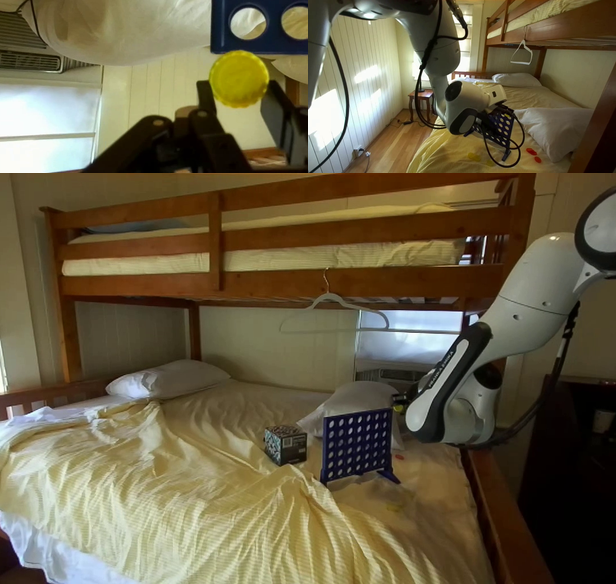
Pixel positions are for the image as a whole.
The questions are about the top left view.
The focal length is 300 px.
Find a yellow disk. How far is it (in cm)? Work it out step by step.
Position in the image: (239, 79)
Edge pixels: (230, 52), (249, 106)
Apparent size = √((249 - 230)² + (106 - 52)²) = 57 px
Physical size ≈ 3.1 cm
Distance = focal length × physical size / apparent size = 300 × 3.1 / 57 = 16.3 cm
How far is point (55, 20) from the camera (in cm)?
56.9
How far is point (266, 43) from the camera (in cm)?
20.1
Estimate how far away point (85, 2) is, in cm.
48.0
